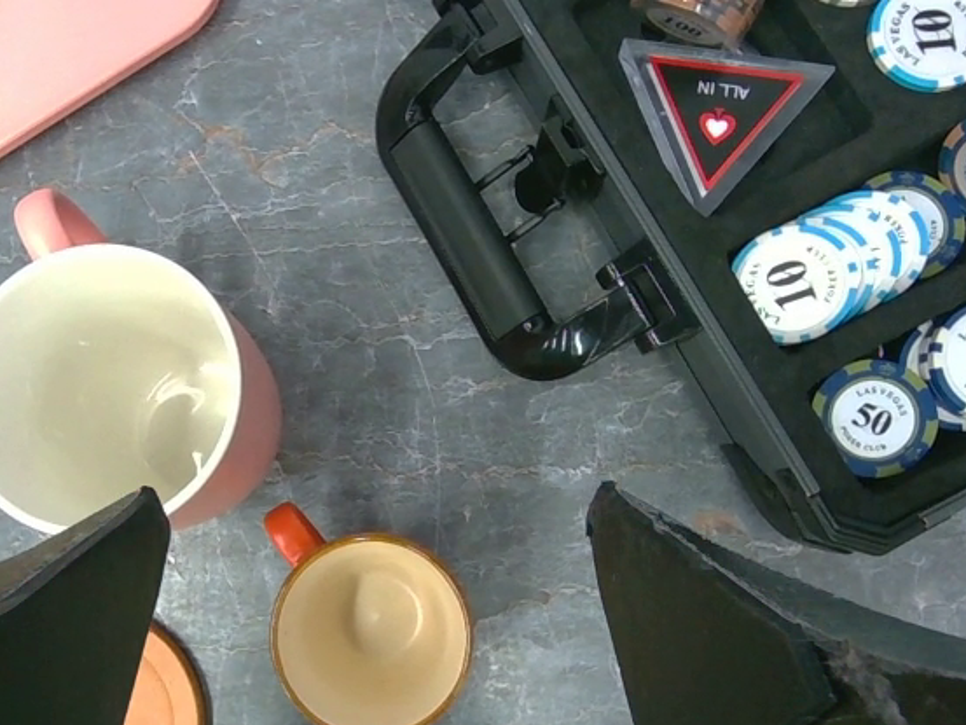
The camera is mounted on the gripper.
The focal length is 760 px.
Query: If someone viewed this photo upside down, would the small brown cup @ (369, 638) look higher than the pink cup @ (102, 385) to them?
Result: yes
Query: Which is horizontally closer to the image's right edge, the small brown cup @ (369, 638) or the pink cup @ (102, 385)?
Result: the small brown cup
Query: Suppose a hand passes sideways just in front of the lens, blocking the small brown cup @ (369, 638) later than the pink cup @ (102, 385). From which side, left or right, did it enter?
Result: left
